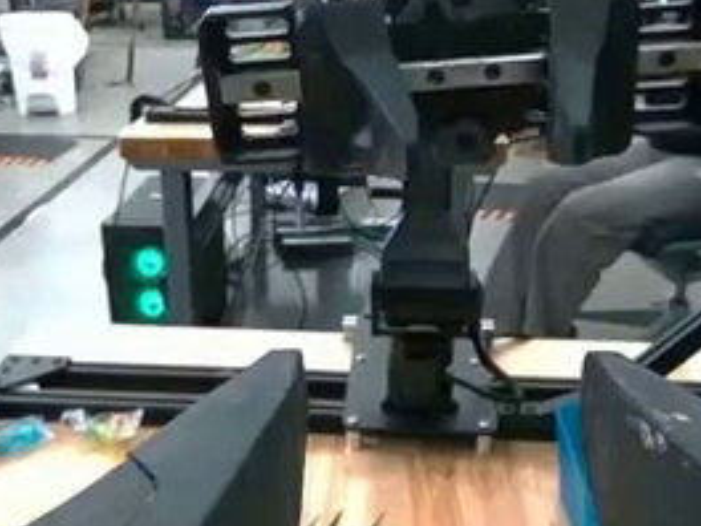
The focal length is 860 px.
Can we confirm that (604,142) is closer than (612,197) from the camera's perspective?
Yes

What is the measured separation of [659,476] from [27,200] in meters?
4.207

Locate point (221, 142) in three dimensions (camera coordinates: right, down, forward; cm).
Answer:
(-4.8, -4.5, 32.2)

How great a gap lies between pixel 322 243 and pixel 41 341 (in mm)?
2025

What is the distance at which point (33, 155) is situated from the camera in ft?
15.358

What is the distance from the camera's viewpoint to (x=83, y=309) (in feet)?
9.752

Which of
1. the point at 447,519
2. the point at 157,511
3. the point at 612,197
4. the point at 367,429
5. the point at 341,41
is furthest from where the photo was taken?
the point at 612,197

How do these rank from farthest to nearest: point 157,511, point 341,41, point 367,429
point 367,429, point 341,41, point 157,511

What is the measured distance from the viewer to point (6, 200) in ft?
13.101

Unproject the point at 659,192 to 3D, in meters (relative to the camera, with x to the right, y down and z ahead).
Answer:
(0.711, -0.162, 1.950)

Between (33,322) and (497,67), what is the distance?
111.19 inches

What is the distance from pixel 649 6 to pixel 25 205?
399.8cm

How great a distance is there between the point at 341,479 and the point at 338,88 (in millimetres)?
450

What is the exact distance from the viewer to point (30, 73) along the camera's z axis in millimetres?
5277

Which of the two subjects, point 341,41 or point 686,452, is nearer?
point 686,452

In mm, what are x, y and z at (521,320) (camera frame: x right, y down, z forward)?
(425, 141, 2123)

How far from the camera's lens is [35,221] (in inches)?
147.41

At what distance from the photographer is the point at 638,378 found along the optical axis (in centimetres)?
9.5

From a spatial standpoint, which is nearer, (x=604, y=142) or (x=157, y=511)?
(x=157, y=511)

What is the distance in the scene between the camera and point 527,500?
645mm

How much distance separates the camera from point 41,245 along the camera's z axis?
351.7cm

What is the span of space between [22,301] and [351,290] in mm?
1178

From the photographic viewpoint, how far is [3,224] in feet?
12.262
